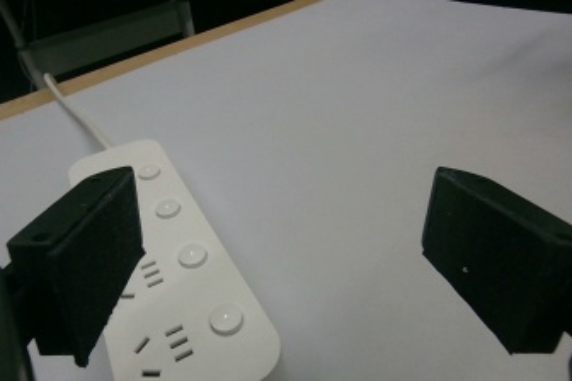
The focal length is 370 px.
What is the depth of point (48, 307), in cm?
7.1
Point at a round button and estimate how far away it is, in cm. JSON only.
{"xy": [225, 317], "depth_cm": 16.7}
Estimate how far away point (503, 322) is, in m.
0.078
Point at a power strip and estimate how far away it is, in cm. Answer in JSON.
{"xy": [194, 352], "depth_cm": 15.7}
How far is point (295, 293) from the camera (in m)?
0.209
